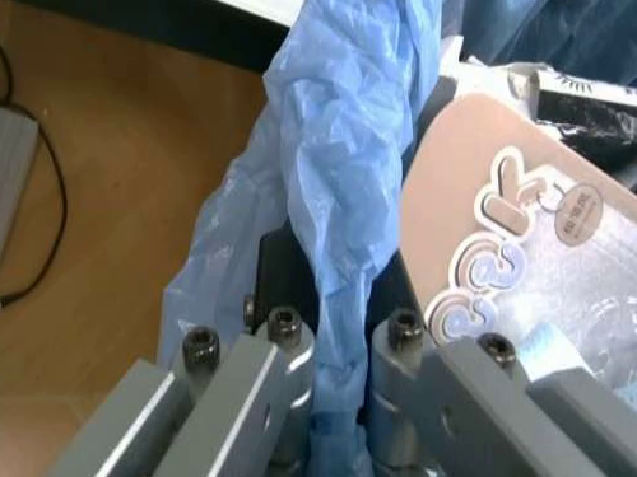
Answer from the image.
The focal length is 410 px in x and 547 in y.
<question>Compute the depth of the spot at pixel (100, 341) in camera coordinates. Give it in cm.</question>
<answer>78.2 centimeters</answer>
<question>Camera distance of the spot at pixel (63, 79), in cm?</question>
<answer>89.6 centimeters</answer>
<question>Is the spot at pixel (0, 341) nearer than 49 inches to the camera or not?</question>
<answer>Yes</answer>
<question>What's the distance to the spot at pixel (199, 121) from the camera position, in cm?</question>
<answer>105.0 centimeters</answer>
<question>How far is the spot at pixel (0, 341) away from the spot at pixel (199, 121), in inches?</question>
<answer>22.5 inches</answer>
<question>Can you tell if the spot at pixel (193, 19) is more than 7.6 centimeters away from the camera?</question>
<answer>Yes</answer>
